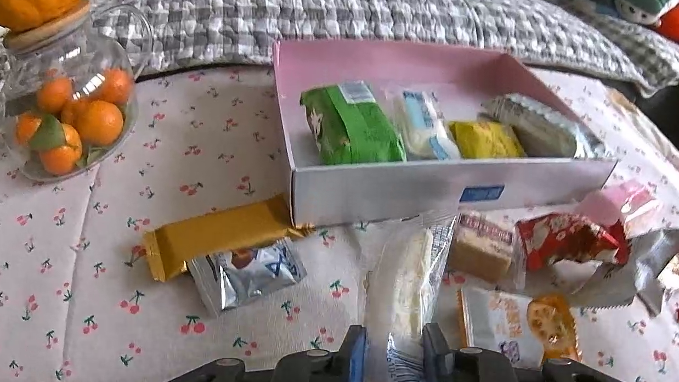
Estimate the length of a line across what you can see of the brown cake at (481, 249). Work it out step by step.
Physical span ≈ 3.4 cm
Endpoints: (471, 275), (492, 222)
Span in the image = √((492 − 471)² + (275 − 222)²) = 57 px
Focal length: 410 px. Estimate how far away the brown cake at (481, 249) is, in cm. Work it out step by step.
Depth = focal length × physical span / span in the image = 410 × 3.4 / 57 = 24.5 cm
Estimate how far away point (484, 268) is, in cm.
23.3
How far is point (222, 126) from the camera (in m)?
0.308
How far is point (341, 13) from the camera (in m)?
0.382
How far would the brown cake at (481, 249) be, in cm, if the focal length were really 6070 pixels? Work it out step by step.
Depth = focal length × physical span / span in the image = 6070 × 3.4 / 57 = 362.1 cm
